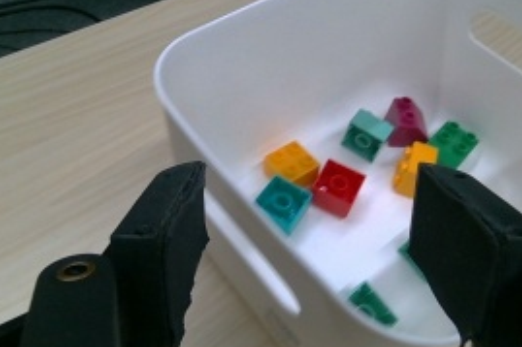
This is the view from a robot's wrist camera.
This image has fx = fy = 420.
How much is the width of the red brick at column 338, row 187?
Somewhere near 3.1 centimeters.
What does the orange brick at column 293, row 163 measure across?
Roughly 4.2 centimeters.
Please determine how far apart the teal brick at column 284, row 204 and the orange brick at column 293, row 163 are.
About 3.6 centimeters apart.
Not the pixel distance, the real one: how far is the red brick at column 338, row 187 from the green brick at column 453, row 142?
Roughly 11.0 centimeters in a straight line.
